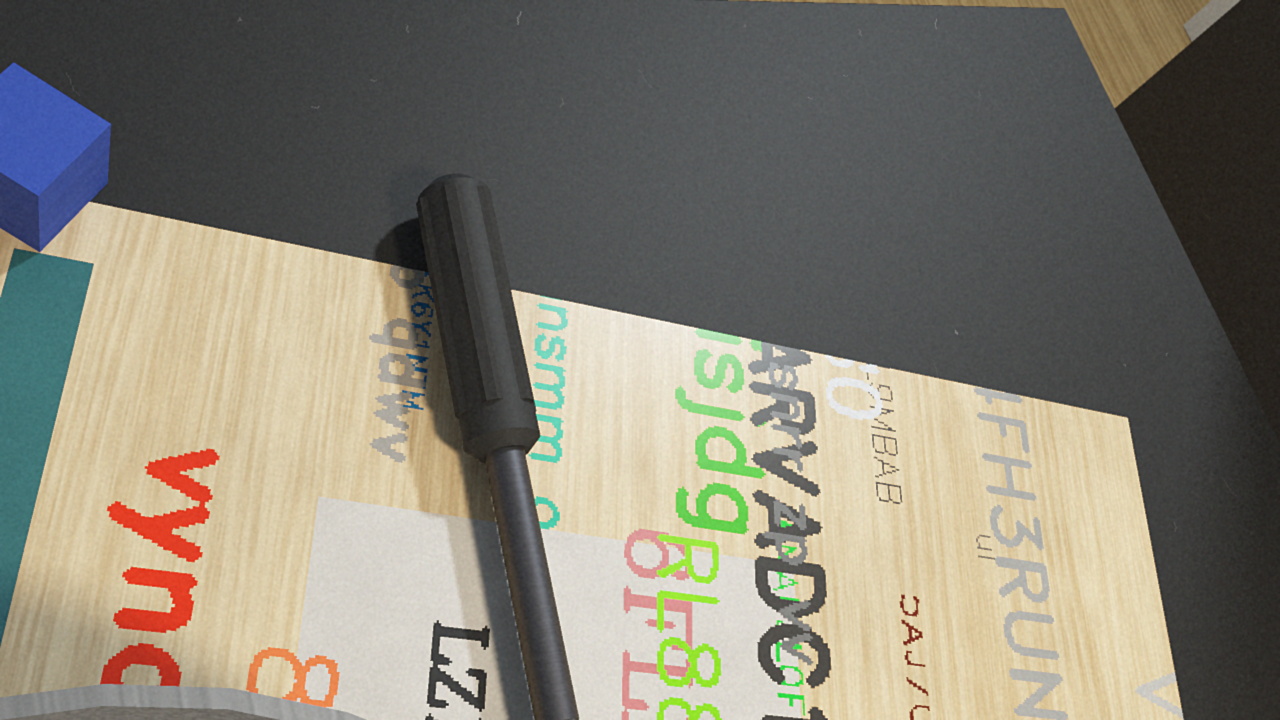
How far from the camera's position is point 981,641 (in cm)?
32.5

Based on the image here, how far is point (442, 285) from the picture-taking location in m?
0.29

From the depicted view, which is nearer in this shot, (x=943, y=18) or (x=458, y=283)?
(x=458, y=283)

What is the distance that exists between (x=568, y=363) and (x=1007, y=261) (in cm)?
15.5

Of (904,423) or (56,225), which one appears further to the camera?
(904,423)

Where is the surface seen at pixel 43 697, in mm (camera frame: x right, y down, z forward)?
(-81, 46, 172)

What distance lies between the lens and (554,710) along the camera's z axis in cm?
26.1

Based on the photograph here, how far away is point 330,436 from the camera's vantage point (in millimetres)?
282

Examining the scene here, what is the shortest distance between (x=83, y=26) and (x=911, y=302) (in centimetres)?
23.0

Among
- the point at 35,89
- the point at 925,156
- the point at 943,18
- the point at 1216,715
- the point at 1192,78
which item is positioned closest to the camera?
the point at 35,89

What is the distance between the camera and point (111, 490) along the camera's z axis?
25.9cm

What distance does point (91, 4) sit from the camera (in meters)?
0.31

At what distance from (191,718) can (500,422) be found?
110mm

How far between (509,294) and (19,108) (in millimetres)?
110

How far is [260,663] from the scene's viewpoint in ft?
0.84

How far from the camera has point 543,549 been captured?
0.28 metres

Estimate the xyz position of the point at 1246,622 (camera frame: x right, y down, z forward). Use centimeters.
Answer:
(17.4, 7.5, 36.4)
